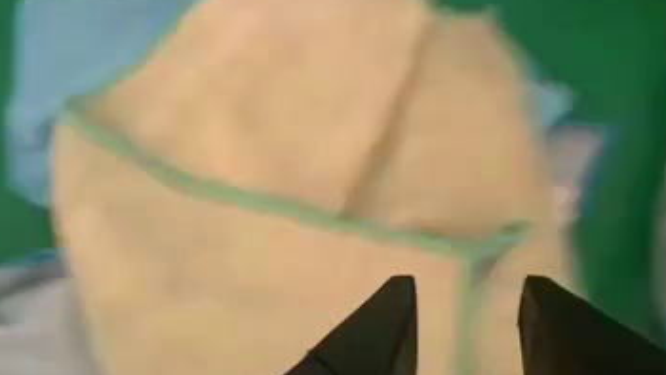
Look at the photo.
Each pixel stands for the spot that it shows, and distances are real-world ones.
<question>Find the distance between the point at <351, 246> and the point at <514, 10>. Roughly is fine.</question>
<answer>about 7 inches</answer>
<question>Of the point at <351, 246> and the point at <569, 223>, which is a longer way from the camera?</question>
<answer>the point at <569, 223></answer>
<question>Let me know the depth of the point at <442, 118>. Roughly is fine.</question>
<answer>about 11 inches</answer>
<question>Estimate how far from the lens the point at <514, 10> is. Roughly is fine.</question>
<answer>about 14 inches</answer>
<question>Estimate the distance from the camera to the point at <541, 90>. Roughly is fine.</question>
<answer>about 13 inches</answer>
